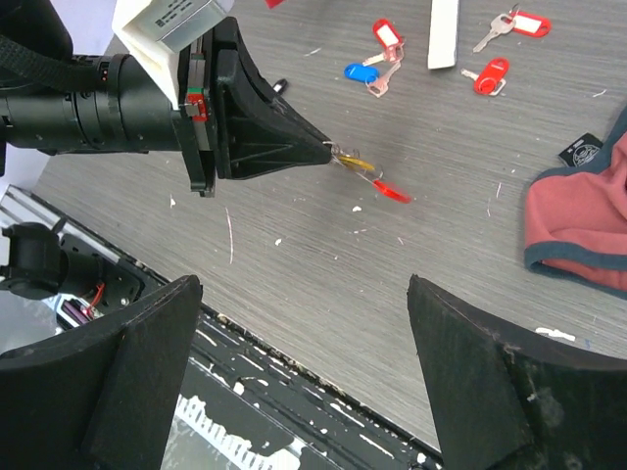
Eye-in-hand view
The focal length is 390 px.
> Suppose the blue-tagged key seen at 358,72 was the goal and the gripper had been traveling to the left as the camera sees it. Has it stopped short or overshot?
overshot
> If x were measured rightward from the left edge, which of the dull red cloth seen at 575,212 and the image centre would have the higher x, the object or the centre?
the object
